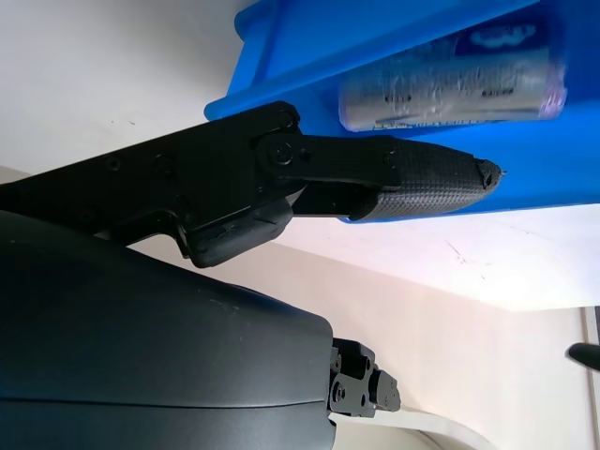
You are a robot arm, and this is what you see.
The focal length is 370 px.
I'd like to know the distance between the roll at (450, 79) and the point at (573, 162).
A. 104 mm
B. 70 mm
A
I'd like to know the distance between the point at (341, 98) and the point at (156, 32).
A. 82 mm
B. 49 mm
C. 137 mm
C
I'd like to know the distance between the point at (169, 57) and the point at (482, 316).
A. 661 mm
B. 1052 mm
B
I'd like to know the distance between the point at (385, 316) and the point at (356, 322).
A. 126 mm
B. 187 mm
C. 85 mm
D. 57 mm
C
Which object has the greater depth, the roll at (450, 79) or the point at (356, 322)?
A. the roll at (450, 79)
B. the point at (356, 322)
B
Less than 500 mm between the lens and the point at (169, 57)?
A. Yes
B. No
A
